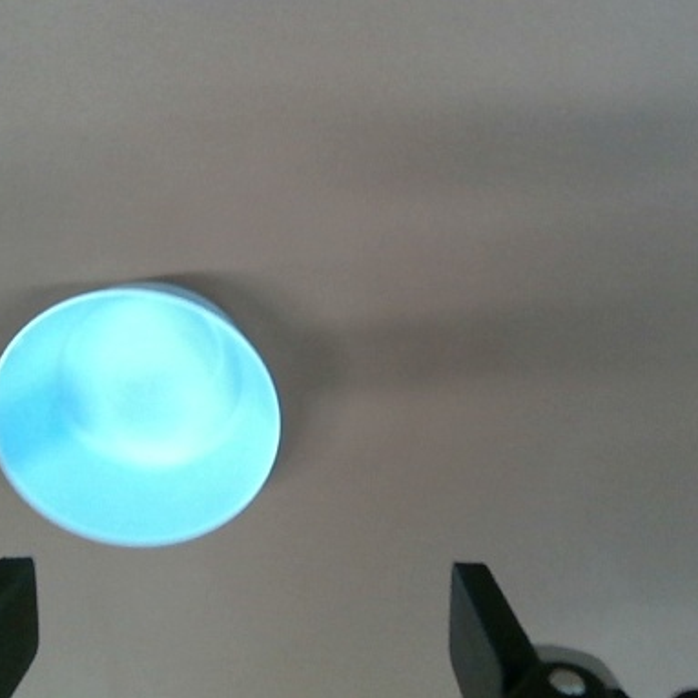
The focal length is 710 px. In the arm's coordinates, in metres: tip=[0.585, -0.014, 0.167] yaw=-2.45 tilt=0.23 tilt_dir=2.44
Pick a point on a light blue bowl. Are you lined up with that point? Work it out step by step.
Light blue bowl: at (135, 405)
Going straight down, the gripper lands at: (251, 351)
Gap right in the picture ≈ -0.057 m
Gap up in the picture ≈ -0.037 m
Picture right, in the arm's axes = (cos(yaw), sin(yaw)) = (cos(-2.45), sin(-2.45)) = (-0.770, -0.638)
Picture up, in the arm's axes = (-sin(yaw), cos(yaw)) = (0.638, -0.770)
Move = gap right * picture right + gap up * picture up = -0.057 * (-0.770, -0.638) + (-0.037) * (0.638, -0.770) = (0.020, 0.065) m
New position = tip + move = (0.585, -0.014) + (0.020, 0.065) = (0.605, 0.051) m
Distance to move = sqrt(0.020^2 + 0.065^2) = 0.068 m
Lined up (within 0.02 m)? 0.068 >= 0.02, so no
